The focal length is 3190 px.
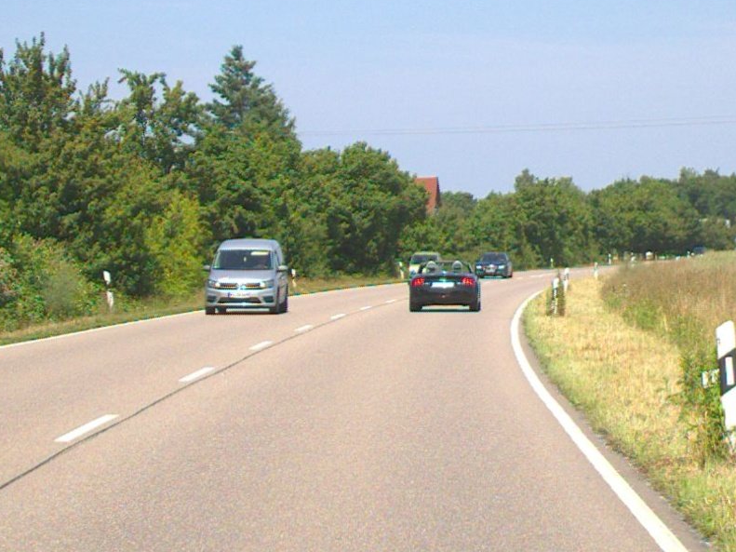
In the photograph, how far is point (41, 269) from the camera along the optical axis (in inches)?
2701

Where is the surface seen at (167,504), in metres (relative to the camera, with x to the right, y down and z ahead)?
(-1.16, 1.30, 18.34)

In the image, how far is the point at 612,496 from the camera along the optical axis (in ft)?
62.9

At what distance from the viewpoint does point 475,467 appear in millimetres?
21443

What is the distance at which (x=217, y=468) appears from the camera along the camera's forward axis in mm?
21198

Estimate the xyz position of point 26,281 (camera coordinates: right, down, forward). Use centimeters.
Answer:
(-718, 11, 6716)

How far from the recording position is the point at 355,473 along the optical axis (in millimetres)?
21020

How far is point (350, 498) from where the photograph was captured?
18.7 metres

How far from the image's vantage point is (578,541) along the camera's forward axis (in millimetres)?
16288

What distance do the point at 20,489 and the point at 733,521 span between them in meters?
4.66

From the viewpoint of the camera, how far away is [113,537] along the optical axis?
53.6 feet

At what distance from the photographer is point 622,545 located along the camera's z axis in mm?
16132

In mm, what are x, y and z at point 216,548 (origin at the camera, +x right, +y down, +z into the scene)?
(-751, 1345, 15820)
